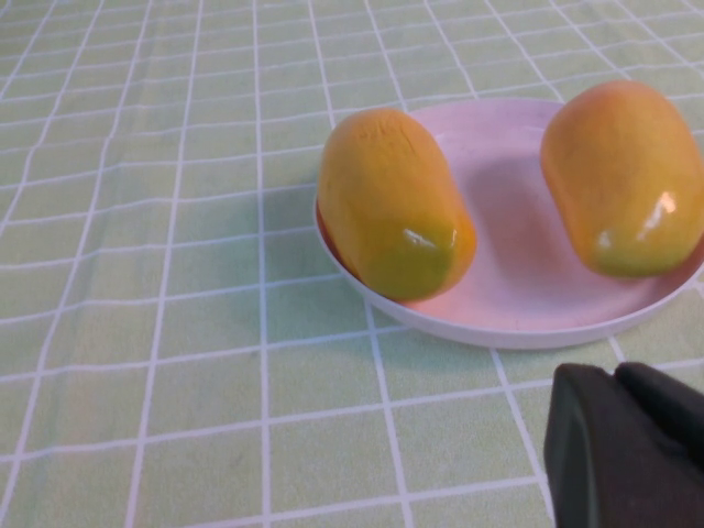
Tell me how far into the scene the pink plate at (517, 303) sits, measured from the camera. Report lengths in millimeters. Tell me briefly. The z-distance from the camera to the pink plate at (517, 303) is 296 mm.
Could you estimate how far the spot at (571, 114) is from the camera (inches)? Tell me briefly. In this image, the depth of the spot at (571, 114) is roughly 13.1 in.
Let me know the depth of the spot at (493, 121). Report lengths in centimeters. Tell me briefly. The spot at (493, 121) appears at a camera distance of 40.7 cm.
